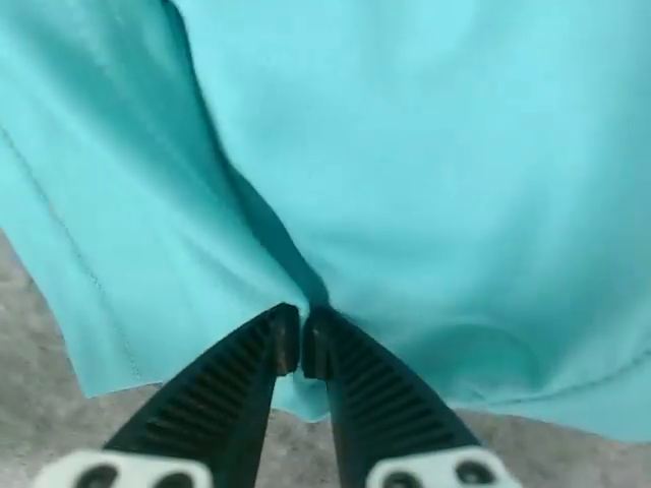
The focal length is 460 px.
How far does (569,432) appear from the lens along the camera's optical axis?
0.162 meters

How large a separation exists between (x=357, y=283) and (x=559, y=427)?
0.306 ft

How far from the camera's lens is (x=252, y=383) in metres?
0.099

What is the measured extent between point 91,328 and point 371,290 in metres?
0.088

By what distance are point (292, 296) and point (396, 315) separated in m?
0.032

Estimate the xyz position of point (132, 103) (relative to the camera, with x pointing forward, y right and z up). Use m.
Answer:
(0.117, -0.047, 0.034)

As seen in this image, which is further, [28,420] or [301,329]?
[28,420]

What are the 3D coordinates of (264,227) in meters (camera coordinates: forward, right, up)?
(0.132, -0.016, 0.004)

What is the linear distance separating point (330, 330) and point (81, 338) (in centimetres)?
8.3

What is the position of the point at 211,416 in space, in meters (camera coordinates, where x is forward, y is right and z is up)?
(0.089, -0.021, -0.034)

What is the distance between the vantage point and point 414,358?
14.3cm

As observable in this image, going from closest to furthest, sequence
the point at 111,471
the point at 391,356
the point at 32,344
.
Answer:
the point at 111,471 < the point at 391,356 < the point at 32,344

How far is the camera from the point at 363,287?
5.31 inches

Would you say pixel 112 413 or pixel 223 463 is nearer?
pixel 223 463

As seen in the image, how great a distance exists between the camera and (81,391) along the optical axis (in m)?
0.163

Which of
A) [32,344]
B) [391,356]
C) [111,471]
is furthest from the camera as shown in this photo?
[32,344]

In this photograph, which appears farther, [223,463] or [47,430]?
[47,430]

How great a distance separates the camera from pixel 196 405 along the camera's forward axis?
0.091 m

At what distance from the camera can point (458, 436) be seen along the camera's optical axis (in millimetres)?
83

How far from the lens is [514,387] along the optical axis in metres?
0.138

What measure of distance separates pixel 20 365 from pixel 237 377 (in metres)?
0.108

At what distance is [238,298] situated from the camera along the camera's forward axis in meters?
0.136
